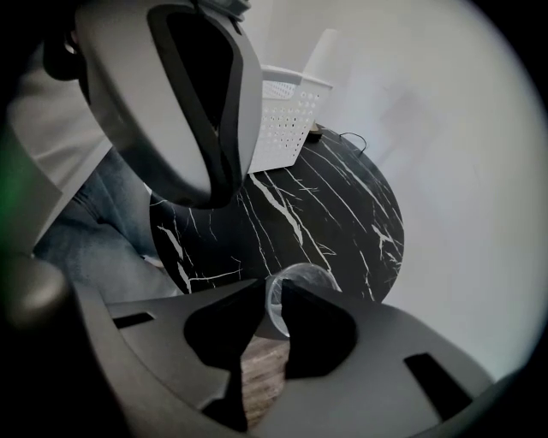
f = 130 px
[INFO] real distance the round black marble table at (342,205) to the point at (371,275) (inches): 7
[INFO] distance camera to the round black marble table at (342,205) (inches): 12
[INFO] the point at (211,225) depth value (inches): 9
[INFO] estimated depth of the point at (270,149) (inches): 10
